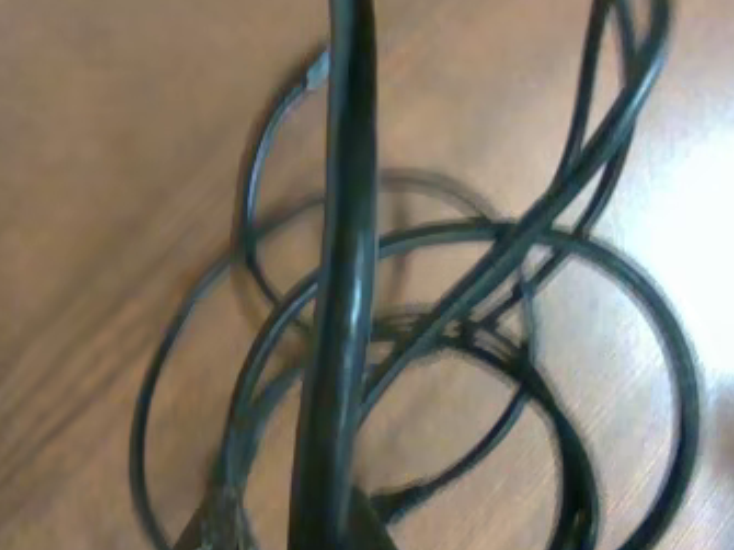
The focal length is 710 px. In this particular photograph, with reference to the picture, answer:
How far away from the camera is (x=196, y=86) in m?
0.331

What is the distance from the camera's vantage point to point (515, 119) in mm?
345

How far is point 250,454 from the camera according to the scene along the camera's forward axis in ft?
1.018

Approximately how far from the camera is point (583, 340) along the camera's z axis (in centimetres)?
33.4

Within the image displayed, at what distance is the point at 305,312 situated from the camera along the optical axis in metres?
0.321

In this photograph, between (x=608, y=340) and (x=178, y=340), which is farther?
(x=608, y=340)

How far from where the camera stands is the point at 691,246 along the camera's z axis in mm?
345

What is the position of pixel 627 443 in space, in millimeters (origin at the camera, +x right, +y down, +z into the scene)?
(116, 76, 330)

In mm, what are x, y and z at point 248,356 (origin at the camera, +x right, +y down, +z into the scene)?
(-54, 36, 316)

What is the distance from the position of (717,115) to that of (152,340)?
28.8cm

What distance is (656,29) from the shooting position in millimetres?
358

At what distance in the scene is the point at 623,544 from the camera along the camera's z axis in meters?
0.323

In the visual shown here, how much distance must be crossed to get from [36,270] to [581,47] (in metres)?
0.279

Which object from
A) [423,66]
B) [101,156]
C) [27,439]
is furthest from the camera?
[423,66]

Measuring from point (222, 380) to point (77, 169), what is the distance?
11.9 cm

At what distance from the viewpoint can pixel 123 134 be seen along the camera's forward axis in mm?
324

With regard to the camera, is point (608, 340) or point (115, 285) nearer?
point (115, 285)

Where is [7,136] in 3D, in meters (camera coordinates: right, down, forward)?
(-0.168, -0.065, 0.318)

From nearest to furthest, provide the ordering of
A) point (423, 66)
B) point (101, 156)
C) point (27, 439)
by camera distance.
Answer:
1. point (27, 439)
2. point (101, 156)
3. point (423, 66)

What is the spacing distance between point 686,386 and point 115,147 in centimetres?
28.4

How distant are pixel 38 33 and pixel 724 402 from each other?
363 mm

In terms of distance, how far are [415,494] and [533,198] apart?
14.5 centimetres

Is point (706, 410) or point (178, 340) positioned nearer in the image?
point (178, 340)
